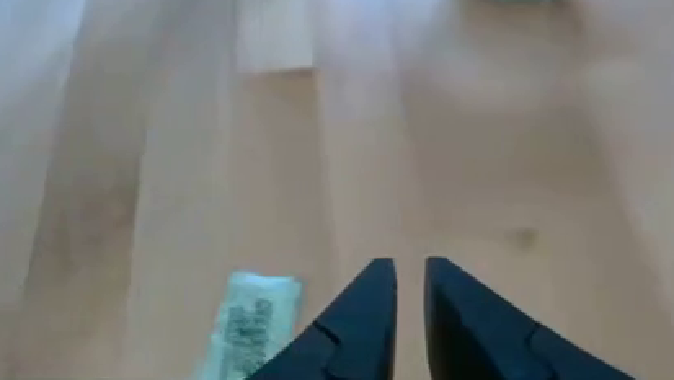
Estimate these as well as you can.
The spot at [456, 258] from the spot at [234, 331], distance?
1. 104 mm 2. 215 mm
1.
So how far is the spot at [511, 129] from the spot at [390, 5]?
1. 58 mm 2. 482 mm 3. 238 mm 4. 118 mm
4.
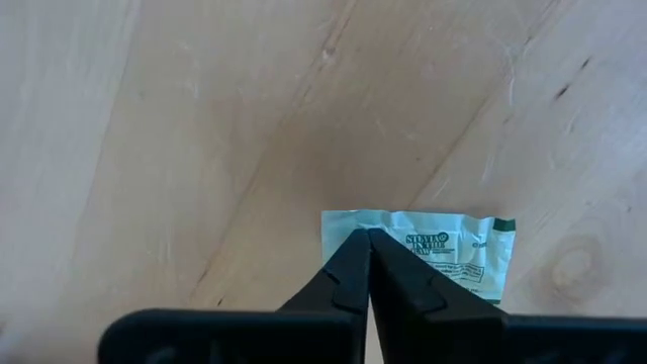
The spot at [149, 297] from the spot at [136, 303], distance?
7 mm.
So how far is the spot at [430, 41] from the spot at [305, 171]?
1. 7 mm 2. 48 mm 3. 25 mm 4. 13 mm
2.
